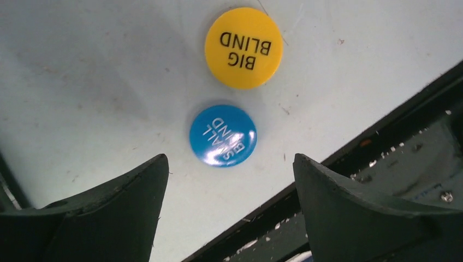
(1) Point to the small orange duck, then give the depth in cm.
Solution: no small orange duck in view
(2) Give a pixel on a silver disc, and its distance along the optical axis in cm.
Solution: silver disc not found
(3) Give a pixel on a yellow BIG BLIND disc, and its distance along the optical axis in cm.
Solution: (243, 47), 15 cm
